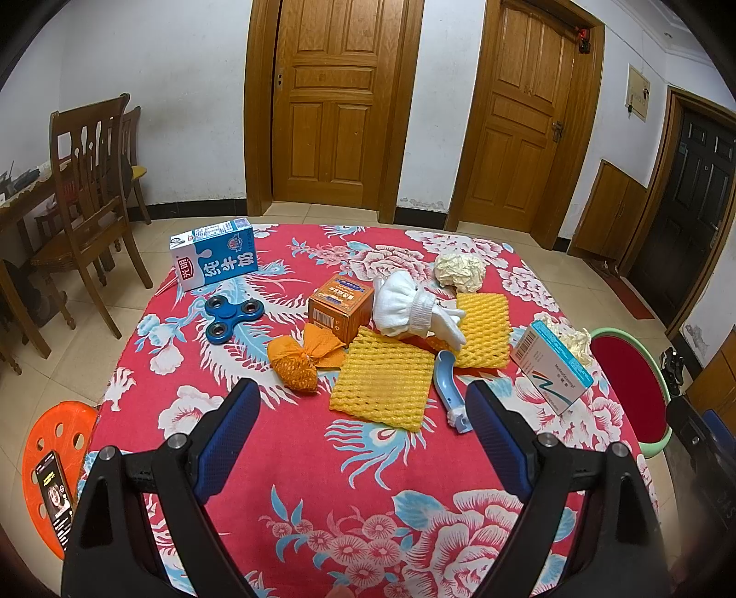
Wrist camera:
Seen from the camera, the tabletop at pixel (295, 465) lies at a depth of 17.8cm.
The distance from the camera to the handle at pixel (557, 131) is 146.7cm.
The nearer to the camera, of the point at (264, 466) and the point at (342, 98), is the point at (264, 466).
